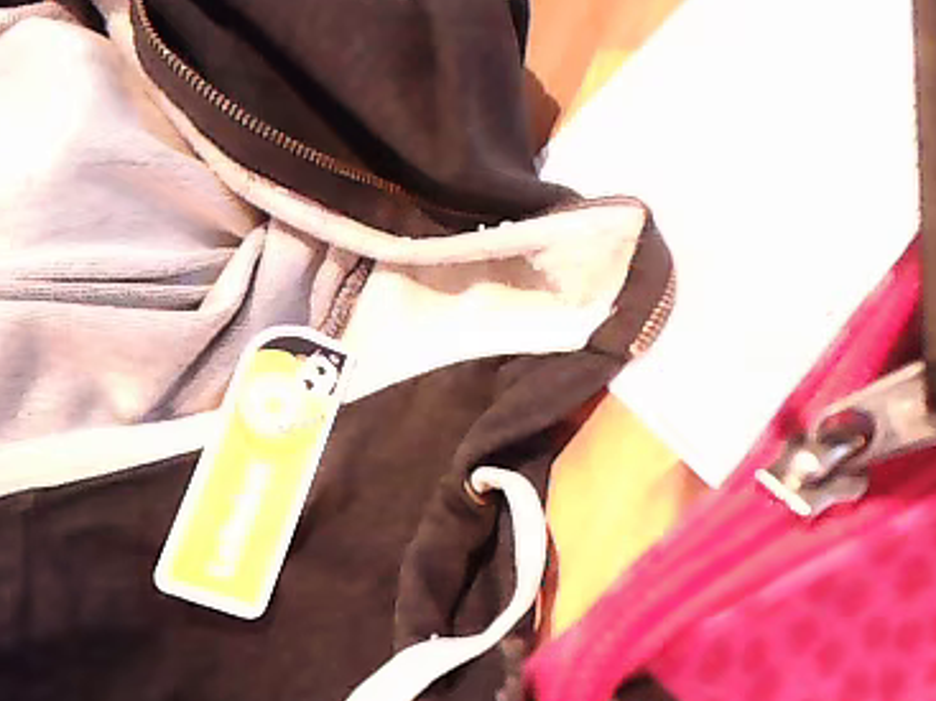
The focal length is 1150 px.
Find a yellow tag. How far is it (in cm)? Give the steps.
Location: (253, 475)
Edges: (206, 604), (303, 330)
Apparent size = sqrt((303 - 206)^2 + (604 - 330)^2) = 291 px
Physical size ≈ 9.9 cm
Depth = focal length * physical size / apparent size = 1150 * 9.9 / 291 = 39.1 cm
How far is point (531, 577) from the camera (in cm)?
32.8
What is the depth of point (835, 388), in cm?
12.8
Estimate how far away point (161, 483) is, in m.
0.38
